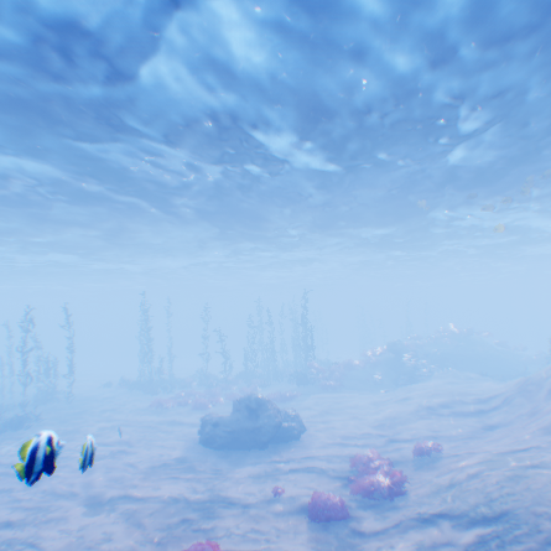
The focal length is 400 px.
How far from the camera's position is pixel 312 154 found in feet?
57.7

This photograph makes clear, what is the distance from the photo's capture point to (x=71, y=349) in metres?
29.1

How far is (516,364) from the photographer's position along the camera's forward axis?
36682 mm

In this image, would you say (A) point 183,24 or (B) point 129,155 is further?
(B) point 129,155

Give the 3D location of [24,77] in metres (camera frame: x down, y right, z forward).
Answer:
(-5.56, -7.14, 11.82)

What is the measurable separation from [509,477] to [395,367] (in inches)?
991

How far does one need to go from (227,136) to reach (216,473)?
12.7 m

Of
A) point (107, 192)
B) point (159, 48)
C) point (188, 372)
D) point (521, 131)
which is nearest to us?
point (159, 48)

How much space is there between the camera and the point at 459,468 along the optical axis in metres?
11.4

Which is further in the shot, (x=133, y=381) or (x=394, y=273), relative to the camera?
(x=394, y=273)

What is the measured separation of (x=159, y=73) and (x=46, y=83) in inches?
133

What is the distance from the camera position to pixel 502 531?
7.80 meters

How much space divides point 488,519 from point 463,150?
48.3 feet

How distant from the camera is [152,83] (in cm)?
1229

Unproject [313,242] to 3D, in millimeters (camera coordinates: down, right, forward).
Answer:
(-2872, 3517, 36326)

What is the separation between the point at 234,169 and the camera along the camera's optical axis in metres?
18.9

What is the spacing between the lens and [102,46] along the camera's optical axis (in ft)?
35.1

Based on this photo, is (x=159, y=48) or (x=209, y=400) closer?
(x=159, y=48)

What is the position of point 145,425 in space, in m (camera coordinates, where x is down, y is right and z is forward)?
(8.52, -7.31, 21.82)

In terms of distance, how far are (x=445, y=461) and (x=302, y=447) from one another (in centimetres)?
603

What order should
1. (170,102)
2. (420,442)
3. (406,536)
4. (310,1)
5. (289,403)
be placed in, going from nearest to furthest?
(406,536) → (310,1) → (170,102) → (420,442) → (289,403)

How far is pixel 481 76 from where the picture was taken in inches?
489

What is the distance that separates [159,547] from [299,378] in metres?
23.2
